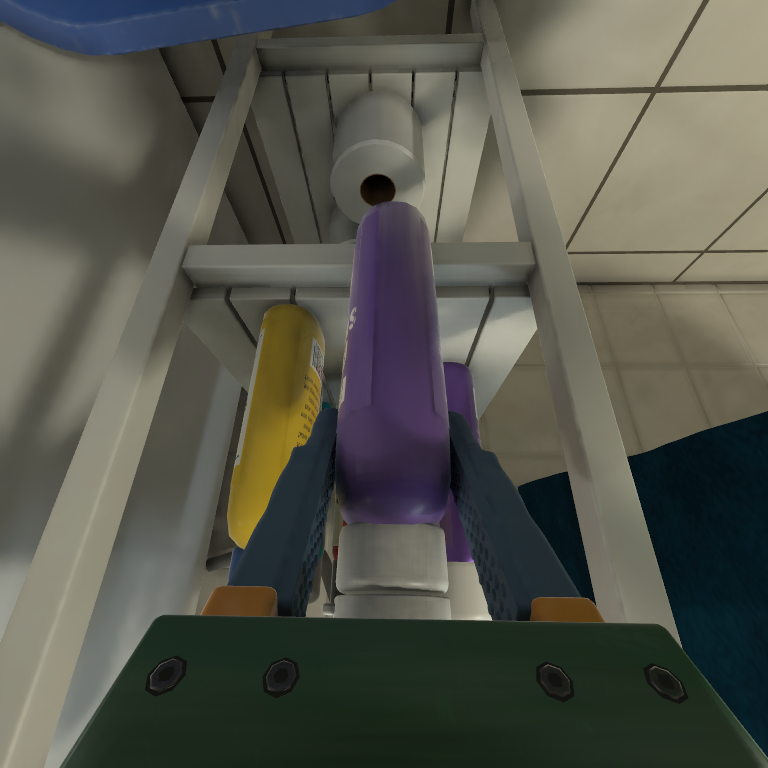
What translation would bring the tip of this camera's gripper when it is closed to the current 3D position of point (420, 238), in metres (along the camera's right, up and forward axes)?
(0.015, 0.093, 0.010)

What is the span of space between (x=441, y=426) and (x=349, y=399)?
34mm

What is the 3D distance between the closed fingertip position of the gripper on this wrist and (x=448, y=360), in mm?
182

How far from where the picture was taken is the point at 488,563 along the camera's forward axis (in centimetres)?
8.9

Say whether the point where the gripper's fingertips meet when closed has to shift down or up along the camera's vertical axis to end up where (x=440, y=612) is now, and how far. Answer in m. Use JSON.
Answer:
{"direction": "down", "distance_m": 0.047}

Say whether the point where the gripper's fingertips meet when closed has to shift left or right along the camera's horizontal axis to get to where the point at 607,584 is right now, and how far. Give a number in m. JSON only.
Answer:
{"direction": "right", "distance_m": 0.098}

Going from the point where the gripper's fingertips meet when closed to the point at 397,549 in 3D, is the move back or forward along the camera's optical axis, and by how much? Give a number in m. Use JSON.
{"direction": "back", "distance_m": 0.059}

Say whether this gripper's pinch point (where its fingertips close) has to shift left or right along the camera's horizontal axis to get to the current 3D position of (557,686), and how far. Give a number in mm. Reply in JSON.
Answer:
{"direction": "right", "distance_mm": 20}

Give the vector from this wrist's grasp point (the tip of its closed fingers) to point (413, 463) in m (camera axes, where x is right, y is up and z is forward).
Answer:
(0.006, -0.005, -0.059)

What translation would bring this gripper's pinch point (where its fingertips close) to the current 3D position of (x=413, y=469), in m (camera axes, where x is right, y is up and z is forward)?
(0.006, -0.006, -0.059)

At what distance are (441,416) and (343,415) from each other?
0.04 m

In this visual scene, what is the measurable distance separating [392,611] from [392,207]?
0.18m

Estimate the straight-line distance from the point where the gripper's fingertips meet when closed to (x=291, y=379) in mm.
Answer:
95

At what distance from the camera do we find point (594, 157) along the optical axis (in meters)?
0.60

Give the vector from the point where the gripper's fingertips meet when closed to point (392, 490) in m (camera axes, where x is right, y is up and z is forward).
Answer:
(-0.001, -0.012, -0.060)

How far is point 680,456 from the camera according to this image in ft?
1.21

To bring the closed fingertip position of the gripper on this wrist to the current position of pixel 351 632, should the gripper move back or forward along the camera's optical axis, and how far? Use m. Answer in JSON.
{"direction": "back", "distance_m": 0.114}

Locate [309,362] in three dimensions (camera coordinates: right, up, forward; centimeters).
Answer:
(-5.3, 1.5, 25.1)

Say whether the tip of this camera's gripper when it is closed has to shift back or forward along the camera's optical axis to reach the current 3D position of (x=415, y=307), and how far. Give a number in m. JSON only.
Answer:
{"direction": "back", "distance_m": 0.022}

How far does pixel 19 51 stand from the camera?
11.53 inches
